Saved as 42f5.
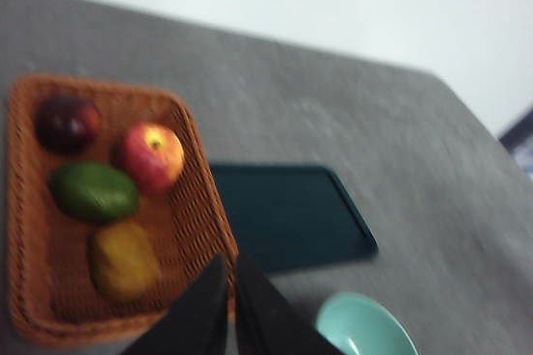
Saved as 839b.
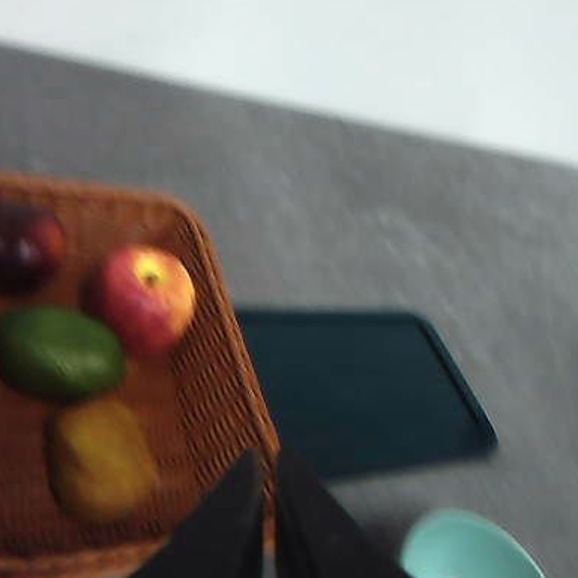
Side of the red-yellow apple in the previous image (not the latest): left.
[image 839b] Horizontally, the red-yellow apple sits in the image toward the left.
